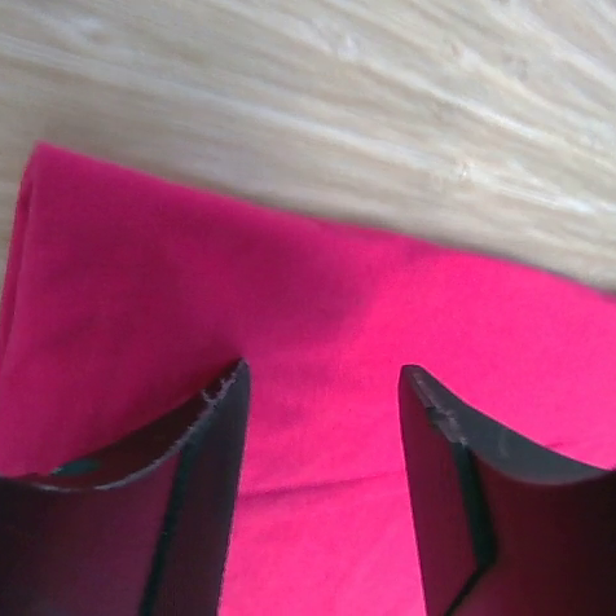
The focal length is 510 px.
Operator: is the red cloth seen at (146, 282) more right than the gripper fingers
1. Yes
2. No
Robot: 2.
